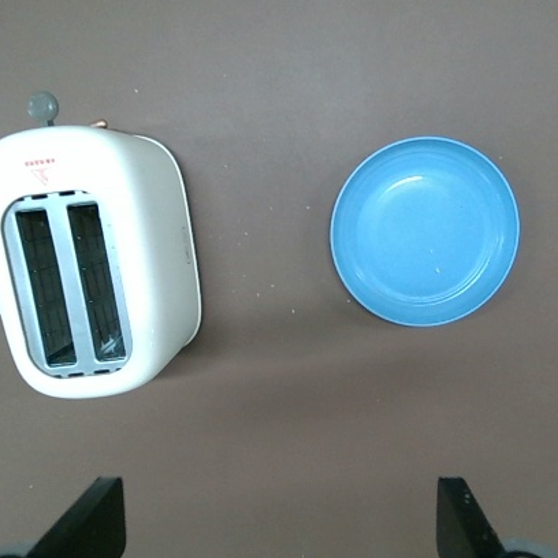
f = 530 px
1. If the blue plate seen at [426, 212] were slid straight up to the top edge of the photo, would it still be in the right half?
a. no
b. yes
b.
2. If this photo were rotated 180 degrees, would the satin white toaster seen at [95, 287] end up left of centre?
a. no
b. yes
a.
